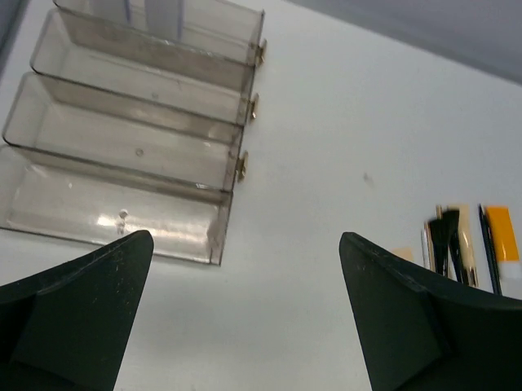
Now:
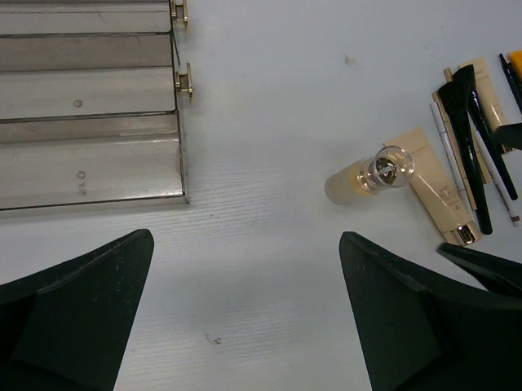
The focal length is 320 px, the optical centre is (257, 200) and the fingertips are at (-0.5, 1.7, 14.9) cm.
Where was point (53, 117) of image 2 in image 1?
[116, 166]
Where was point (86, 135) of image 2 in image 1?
[140, 183]
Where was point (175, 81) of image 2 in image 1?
[235, 165]
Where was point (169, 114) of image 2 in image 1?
[223, 193]
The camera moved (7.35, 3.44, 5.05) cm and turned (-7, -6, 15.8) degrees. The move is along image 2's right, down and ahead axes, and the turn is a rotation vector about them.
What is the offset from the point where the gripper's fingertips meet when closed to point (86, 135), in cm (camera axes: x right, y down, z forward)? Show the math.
Same point in image 1: (140, 183)
Lens distortion: small
Corrected for the turn = (140, 183) rotated by (7, 6, -15.8) degrees = (170, 172)
Parallax in x = 170 - 86 = 84 px
Pixels from centre = 170 - 257 = -87 px
Depth = (focal length · move right - pixels from centre · move ahead) / parallax = (320 · 7.35 - (-87) · 5.05) / 84 = (2352 - (-439.35)) / 84 = 2791.35 / 84 = 33.2 cm
Right of the camera ≈ -17.9 cm
Down from the camera ≈ -6.8 cm
From the fingertips = (right, down, depth) - fingertips = (-17.9, -6.8, 33.2) - (-0.5, 1.7, 14.9) = (-17.4, -8.5, 18.3) cm
If I closed now, would that point be between the fingertips? no
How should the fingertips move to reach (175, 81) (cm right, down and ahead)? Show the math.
Same point in image 1: (235, 165)
Lens distortion: small
Corrected for the turn = (235, 165) rotated by (7, 6, -15.8) degrees = (254, 128)
Parallax in x = 254 - 175 = 79 px
Pixels from centre = 254 - 257 = -3 px
Depth = (focal length · move right - pixels from centre · move ahead) / parallax = (320 · 7.35 - (-3) · 5.05) / 79 = (2352 - (-15.15)) / 79 = 2367.15 / 79 = 30.0 cm
Right of the camera = (x - centre x) · depth / focal length = (175 - 257) · 30.0 / 320 = -7.7 cm
Down from the camera = (y - centre y) · depth / focal length = (81 - 200) · 30.0 / 320 = -11.2 cm
From the fingertips = (right, down, depth) - fingertips = (-7.7, -11.2, 30.0) - (-0.5, 1.7, 14.9) = (-7.2, -12.9, 15.1) cm
If I closed now, would that point be between the fingertips? no
